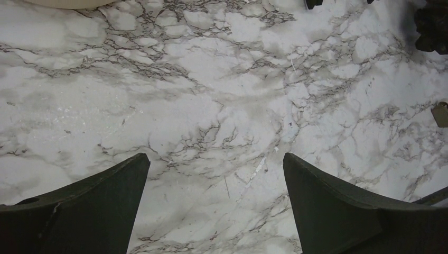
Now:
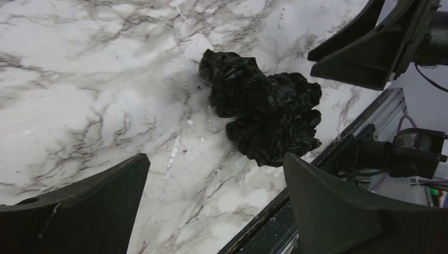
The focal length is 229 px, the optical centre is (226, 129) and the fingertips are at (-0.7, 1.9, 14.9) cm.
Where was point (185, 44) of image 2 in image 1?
[289, 88]
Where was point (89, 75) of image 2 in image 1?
[222, 93]
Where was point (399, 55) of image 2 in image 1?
out of view
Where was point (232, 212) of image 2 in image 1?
[286, 238]
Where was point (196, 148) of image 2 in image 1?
[275, 172]
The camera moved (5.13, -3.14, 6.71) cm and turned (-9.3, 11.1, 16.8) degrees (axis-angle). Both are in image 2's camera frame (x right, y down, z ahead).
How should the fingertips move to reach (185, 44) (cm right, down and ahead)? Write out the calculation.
In image 1: (289, 88)
Lens distortion: small
With the camera's turn undone = (289, 88) rotated by (9.3, -11.1, -16.8) degrees = (225, 40)
Shift in x = 225 - 185 = 40 px
Pixels from centre = 225 - 226 = -1 px
Depth = (focal length * move right - pixels from centre * move ahead) / shift = (229 * 5.13 - (-1) * 6.71) / 40 = (1174.77 - (-6.71)) / 40 = 1181.48 / 40 = 29.5 cm
Right of the camera = (x - centre x) * depth / focal length = (185 - 226) * 29.5 / 229 = -5.3 cm
Down from the camera = (y - centre y) * depth / focal length = (44 - 129) * 29.5 / 229 = -10.9 cm
From the fingertips = (right, down, depth) - fingertips = (-5.3, -10.9, 29.5) - (-0.7, 1.9, 14.9) = (-4.6, -12.8, 14.6) cm
Would closing now pinch that exact spot? no
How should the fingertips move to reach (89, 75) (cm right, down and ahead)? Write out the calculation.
In image 1: (222, 93)
Lens distortion: small
With the camera's turn undone = (222, 93) rotated by (9.3, -11.1, -16.8) degrees = (160, 62)
Shift in x = 160 - 89 = 71 px
Pixels from centre = 160 - 226 = -66 px
Depth = (focal length * move right - pixels from centre * move ahead) / shift = (229 * 5.13 - (-66) * 6.71) / 71 = (1174.77 - (-442.86)) / 71 = 1617.63 / 71 = 22.8 cm
Right of the camera: about -13.9 cm
Down from the camera: about -5.4 cm
From the fingertips = (right, down, depth) - fingertips = (-13.9, -5.4, 22.8) - (-0.7, 1.9, 14.9) = (-13.2, -7.3, 7.9) cm
Would closing now pinch that exact spot? no
